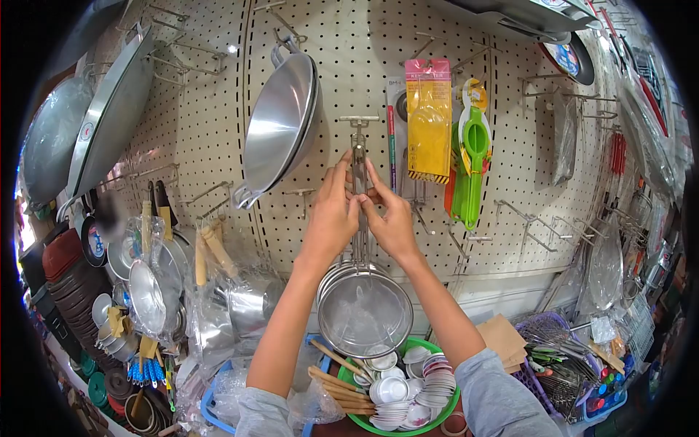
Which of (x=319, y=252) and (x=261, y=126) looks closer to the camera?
(x=319, y=252)

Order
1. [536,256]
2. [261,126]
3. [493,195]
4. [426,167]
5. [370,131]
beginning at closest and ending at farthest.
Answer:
[426,167]
[261,126]
[370,131]
[493,195]
[536,256]

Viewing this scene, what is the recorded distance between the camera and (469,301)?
0.648 meters

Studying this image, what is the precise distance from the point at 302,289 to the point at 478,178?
302 millimetres

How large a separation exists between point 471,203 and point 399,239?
5.15 inches

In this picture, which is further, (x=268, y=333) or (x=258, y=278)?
(x=258, y=278)

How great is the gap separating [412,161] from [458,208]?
118 millimetres

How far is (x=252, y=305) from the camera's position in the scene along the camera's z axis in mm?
408

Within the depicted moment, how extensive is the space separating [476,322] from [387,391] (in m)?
0.462

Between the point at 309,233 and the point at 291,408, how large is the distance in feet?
1.420

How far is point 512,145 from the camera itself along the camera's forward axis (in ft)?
1.304

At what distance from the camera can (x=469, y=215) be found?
32.6cm

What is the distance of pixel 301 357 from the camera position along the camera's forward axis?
0.570 metres

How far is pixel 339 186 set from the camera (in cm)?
29.9

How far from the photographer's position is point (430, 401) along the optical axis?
40.2 centimetres

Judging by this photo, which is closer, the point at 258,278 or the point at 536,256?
the point at 258,278

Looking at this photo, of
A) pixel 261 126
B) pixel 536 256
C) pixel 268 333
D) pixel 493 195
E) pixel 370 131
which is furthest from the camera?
pixel 536 256

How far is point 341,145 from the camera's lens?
0.421 metres

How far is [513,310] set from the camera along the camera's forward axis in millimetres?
688

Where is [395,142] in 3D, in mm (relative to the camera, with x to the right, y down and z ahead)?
(69, -145, 399)

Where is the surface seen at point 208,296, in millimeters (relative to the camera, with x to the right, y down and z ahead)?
(-326, 165, 385)

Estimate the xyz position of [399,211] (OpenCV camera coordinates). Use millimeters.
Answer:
(60, -14, 329)

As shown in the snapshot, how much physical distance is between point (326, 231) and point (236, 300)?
0.965ft
